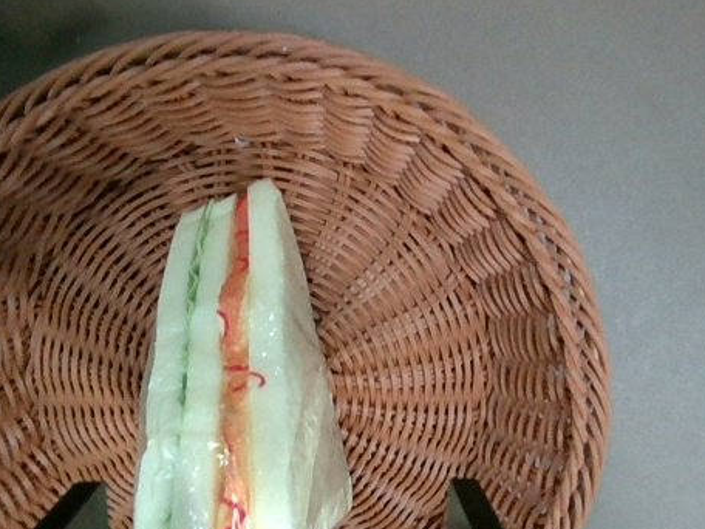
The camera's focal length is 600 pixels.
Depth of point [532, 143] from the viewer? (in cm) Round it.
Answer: 27cm.
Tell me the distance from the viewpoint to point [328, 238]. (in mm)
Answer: 260mm.
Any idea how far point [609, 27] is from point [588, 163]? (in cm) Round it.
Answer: 6cm.
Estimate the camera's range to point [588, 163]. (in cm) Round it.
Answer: 27cm.
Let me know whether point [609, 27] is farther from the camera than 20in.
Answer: No.
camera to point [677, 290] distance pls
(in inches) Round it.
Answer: 11in.
